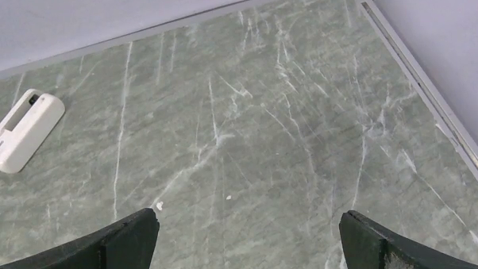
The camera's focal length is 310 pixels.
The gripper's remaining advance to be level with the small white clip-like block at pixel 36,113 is 205 mm.
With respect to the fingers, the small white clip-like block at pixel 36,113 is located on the left.
